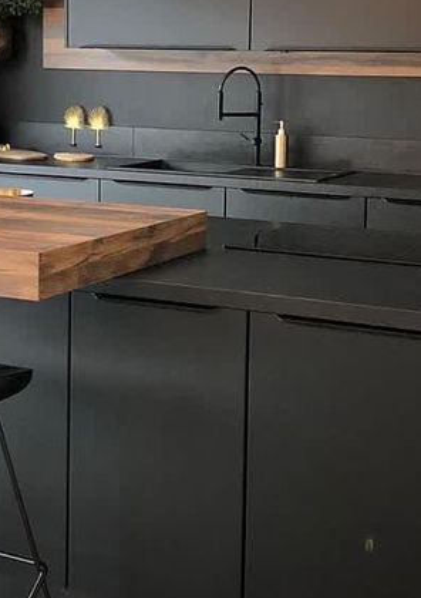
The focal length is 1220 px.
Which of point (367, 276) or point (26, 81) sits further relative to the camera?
point (26, 81)

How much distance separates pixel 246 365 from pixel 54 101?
11.5 feet

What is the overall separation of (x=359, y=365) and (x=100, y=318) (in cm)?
65

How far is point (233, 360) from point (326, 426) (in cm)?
26

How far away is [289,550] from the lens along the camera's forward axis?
284cm

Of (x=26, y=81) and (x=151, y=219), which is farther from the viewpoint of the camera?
(x=26, y=81)

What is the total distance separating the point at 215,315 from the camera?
2.82 meters

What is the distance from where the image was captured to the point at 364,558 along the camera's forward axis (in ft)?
9.06

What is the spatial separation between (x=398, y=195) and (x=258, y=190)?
1.96ft

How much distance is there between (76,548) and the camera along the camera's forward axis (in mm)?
3084

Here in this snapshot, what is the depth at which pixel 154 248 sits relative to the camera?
3.00 meters

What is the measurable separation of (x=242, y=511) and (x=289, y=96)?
9.85 feet

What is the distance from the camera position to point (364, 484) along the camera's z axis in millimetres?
2738

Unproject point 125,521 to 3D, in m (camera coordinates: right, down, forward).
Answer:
(-0.21, 0.54, 3.01)

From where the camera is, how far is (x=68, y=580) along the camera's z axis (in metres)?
3.12

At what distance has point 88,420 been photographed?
9.86ft

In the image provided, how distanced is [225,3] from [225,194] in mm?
856

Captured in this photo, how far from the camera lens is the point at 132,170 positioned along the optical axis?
5246 mm

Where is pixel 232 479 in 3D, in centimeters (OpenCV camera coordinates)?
(5, 42, 287)

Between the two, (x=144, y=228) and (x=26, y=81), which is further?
(x=26, y=81)

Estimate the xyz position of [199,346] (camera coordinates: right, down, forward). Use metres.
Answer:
(-0.03, 0.11, 2.85)
